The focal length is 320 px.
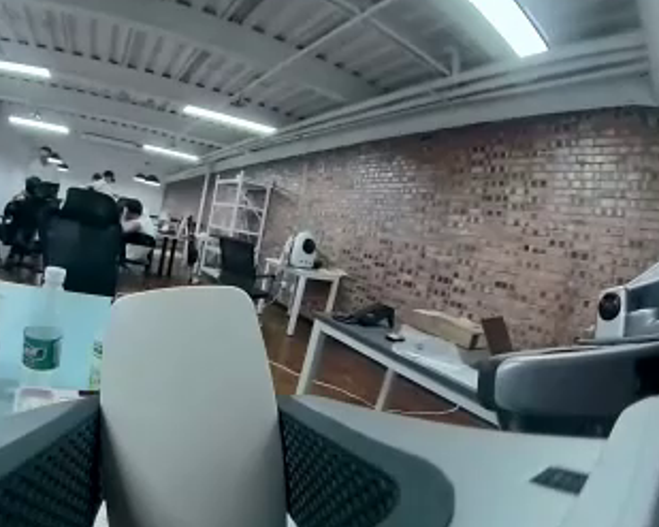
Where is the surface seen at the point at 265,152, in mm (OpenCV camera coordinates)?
(-986, -1868, 5213)

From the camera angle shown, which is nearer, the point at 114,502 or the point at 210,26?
the point at 114,502

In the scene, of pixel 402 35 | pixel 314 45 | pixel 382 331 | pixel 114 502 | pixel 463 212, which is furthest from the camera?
pixel 463 212

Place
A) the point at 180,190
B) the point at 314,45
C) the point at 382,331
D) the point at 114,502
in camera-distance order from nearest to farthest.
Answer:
the point at 114,502 → the point at 382,331 → the point at 314,45 → the point at 180,190

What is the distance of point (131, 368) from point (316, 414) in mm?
54

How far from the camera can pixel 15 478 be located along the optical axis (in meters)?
0.036

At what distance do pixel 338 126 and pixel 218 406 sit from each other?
4313mm

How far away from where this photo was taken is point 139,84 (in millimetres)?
3343

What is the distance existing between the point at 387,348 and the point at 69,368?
1141 millimetres

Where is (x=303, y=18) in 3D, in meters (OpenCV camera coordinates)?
(-0.058, -2.149, 2.492)

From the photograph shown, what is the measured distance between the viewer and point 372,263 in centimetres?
390.8

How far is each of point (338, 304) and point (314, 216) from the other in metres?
1.282

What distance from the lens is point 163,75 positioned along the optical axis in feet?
11.597

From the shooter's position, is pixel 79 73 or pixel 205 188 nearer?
pixel 79 73

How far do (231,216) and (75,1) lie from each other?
398.5cm

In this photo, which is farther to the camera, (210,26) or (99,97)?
(99,97)

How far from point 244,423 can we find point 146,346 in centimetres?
3.6

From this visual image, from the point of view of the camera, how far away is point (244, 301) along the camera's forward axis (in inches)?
3.91

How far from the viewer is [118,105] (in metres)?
3.911

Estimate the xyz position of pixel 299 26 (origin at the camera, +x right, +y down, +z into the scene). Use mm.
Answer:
(-112, -2176, 2633)

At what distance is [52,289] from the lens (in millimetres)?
359

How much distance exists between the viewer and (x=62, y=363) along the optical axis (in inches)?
18.78

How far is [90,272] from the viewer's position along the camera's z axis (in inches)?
49.03
